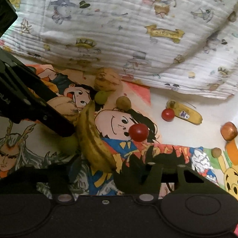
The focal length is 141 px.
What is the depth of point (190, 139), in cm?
27.9
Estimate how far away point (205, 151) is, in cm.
26.7
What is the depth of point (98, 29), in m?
0.198
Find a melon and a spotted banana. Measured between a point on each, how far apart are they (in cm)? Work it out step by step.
Melon: at (66, 109), depth ≈ 16.0 cm
Spotted banana: at (91, 141), depth ≈ 16.6 cm
Offset in the image plane ≈ 4.7 cm
Depth offset = 16.6 - 16.0 = 0.6 cm
Straight-line distance = √(offset in the image plane² + depth offset²) = √(4.7² + 0.6²) = 4.7 cm
